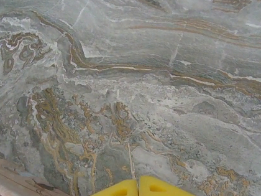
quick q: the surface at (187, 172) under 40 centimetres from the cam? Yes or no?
Yes.
